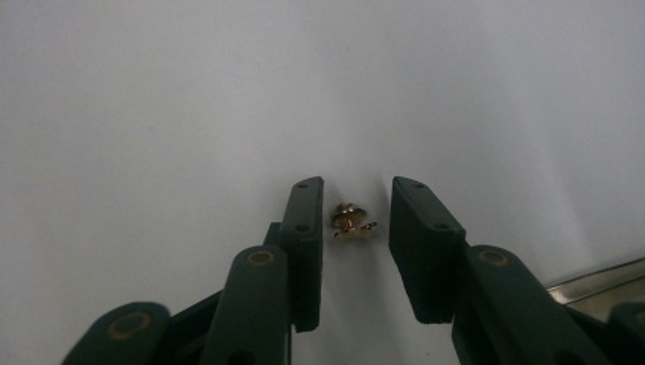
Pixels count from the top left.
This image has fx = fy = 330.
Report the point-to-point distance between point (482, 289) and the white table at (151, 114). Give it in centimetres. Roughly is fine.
approximately 11 cm
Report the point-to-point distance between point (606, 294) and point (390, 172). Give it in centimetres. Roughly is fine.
approximately 8 cm
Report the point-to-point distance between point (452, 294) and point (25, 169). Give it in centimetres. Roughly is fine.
approximately 14 cm
